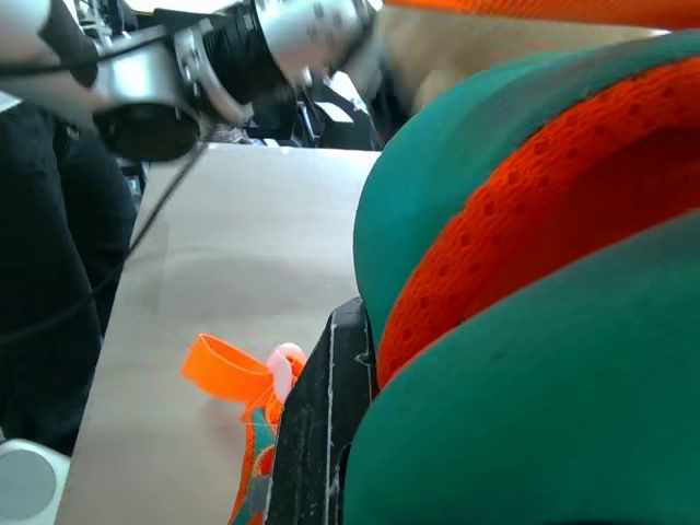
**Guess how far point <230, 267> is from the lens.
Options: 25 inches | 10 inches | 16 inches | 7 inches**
16 inches

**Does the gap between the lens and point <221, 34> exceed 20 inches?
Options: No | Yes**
No

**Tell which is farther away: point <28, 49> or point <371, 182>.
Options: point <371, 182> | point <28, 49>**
point <28, 49>

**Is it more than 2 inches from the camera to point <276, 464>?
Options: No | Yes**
Yes

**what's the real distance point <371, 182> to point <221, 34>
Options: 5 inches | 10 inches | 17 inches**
10 inches

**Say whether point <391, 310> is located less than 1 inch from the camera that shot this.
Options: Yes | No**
No

